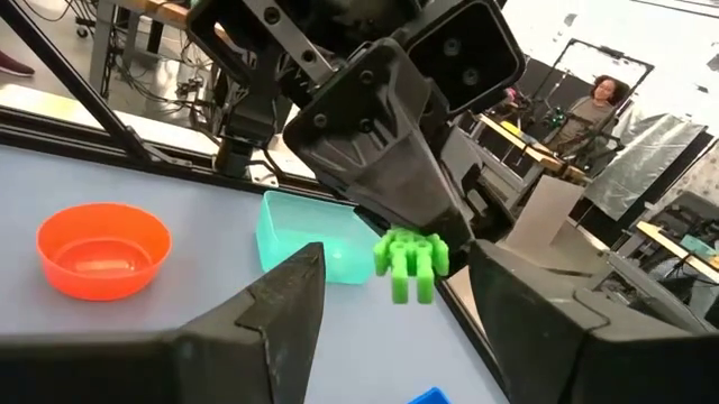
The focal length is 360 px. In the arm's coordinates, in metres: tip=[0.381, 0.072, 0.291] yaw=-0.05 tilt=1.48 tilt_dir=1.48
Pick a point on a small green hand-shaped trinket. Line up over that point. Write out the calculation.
Small green hand-shaped trinket: pixel (410, 255)
Where the gripper would land: (393, 263)
Offset right in the image ≈ 0.005 m
Offset up in the image ≈ 0.002 m
Image right, in the arm's axes = (cos(yaw), sin(yaw)) = (cos(-0.05), sin(-0.05)) = (0.999, -0.050)
Image up, in the arm's axes = (-sin(yaw), cos(yaw)) = (0.050, 0.999)
Move = offset right * image right + offset up * image up = 0.005 * (0.999, -0.050) + 0.002 * (0.050, 0.999) = (0.005, 0.002) m
Target = tip + move = (0.381, 0.072) + (0.005, 0.002) = (0.386, 0.074) m
Length of the move = sqrt(0.005^2 + 0.002^2) = 0.005 m
Lined up already (within 0.02 m)? 0.005 < 0.02, so yes
